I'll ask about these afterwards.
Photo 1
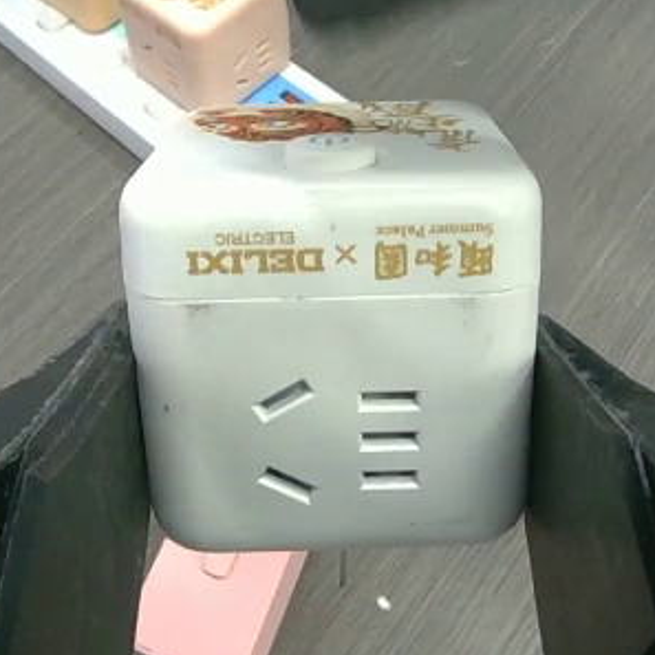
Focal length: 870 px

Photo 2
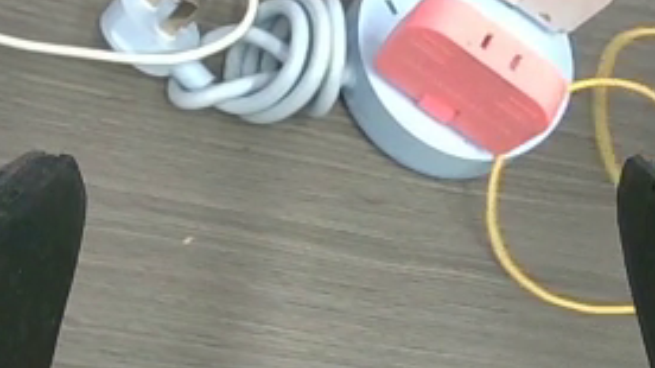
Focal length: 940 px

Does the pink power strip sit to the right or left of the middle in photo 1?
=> left
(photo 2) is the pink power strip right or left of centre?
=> right
